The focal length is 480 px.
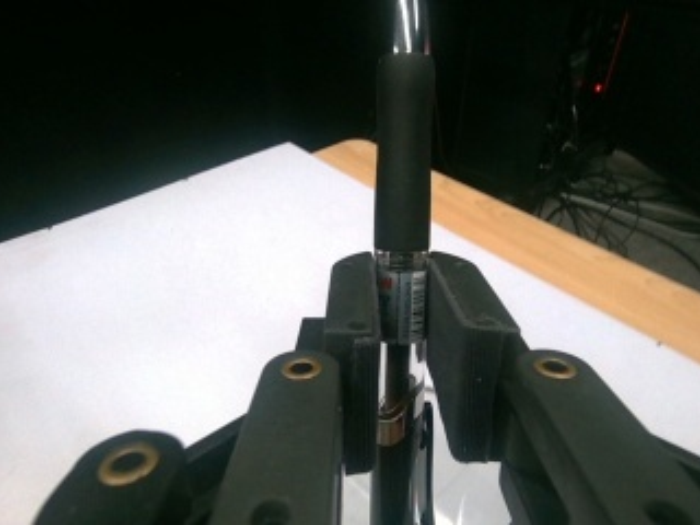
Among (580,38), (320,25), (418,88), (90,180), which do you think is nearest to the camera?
(418,88)

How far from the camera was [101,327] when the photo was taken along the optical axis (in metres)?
0.31

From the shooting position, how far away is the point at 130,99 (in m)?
0.61

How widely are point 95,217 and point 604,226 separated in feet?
5.53

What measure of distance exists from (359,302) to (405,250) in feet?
0.07

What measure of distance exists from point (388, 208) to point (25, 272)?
359 millimetres

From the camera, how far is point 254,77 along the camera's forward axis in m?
0.76

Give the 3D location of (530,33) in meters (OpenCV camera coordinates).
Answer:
(0.542, -0.687, 1.419)

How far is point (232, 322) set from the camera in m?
0.32

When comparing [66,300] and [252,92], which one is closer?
[66,300]

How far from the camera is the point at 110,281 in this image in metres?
0.35

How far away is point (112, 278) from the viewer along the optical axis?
0.35 meters

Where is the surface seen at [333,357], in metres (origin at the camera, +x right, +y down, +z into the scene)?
(-0.003, 0.014, 0.072)

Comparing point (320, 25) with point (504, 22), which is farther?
point (504, 22)

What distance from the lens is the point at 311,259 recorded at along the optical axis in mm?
370

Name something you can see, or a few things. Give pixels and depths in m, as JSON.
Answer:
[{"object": "upright black pen", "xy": [403, 165], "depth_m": 0.099}]

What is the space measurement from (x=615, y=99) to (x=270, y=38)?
60.53 inches

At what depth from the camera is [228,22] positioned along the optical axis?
692mm
